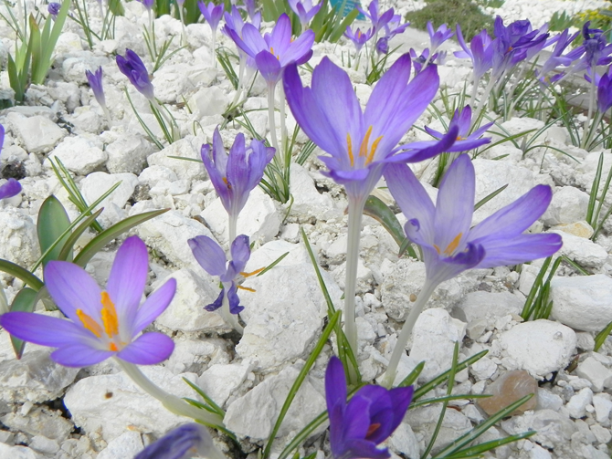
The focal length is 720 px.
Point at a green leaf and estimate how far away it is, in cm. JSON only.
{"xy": [112, 235], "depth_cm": 34.4}
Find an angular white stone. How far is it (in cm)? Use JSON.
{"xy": [539, 346], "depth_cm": 34.2}
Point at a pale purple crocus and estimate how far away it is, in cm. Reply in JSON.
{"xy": [459, 233], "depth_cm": 26.2}
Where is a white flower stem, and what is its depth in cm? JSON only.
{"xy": [352, 269], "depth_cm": 27.7}
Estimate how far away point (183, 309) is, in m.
0.334
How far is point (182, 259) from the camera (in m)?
0.388
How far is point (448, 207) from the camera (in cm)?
26.2
